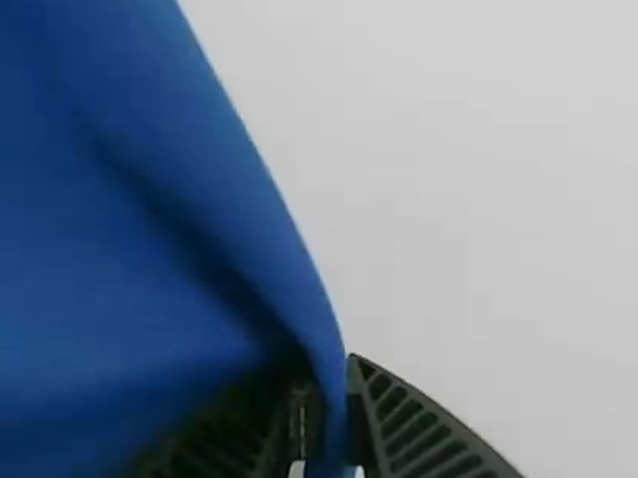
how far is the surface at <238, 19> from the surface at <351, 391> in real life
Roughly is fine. 20 cm
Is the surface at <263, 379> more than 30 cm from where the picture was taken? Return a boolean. False
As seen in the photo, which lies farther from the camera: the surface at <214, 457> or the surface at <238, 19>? The surface at <238, 19>
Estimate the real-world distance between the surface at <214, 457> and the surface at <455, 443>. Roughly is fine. 3 cm
